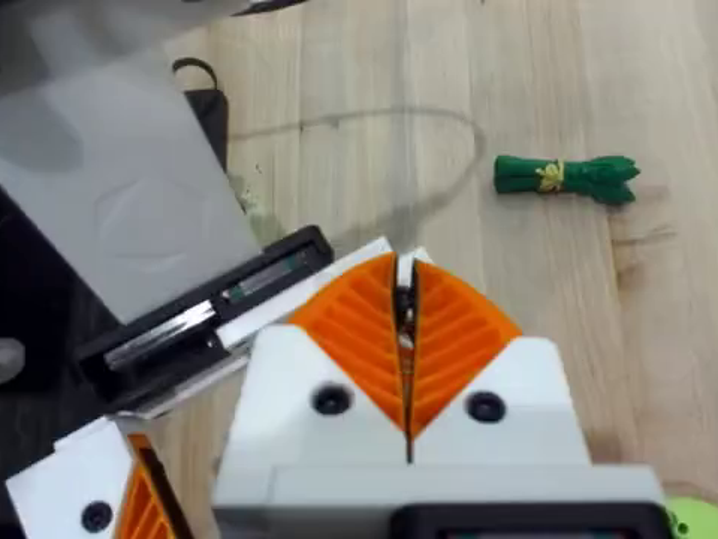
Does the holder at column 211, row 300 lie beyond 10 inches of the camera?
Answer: no
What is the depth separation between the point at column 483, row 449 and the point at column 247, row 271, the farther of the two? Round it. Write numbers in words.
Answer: four inches
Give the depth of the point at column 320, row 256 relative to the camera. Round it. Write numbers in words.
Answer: eight inches
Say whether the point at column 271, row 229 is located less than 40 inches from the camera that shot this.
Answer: yes
